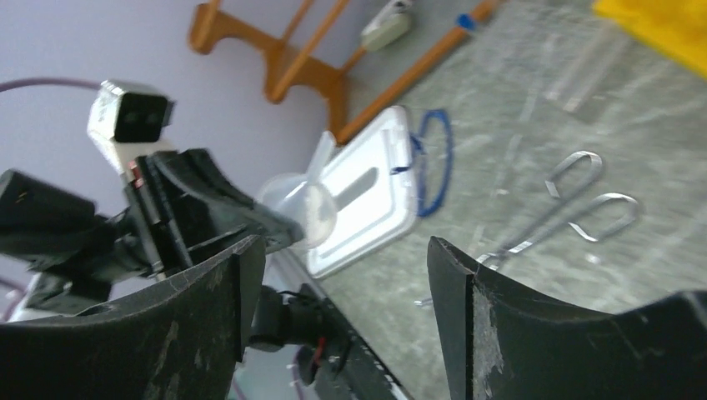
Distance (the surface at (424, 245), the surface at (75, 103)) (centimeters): 62.8
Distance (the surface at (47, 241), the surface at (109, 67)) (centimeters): 48.0
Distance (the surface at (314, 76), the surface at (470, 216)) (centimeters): 45.7
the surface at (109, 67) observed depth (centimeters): 62.1
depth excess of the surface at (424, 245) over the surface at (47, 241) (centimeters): 19.1
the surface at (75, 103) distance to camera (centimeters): 61.0
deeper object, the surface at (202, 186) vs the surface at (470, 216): surface at (470, 216)
